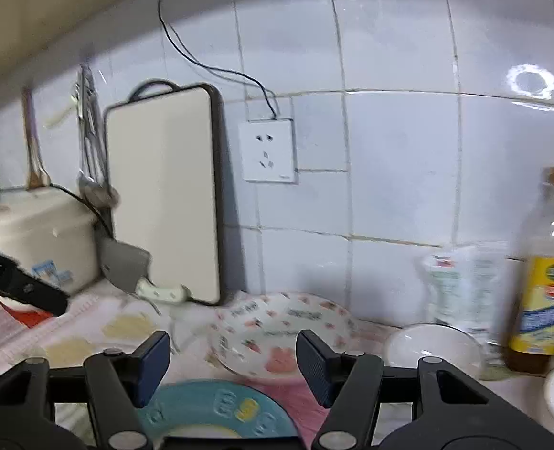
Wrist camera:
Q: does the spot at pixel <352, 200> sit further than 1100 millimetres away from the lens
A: no
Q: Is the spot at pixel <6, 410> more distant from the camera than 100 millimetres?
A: no
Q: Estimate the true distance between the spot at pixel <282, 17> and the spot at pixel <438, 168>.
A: 293 millimetres
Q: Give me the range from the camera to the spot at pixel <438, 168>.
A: 422 millimetres
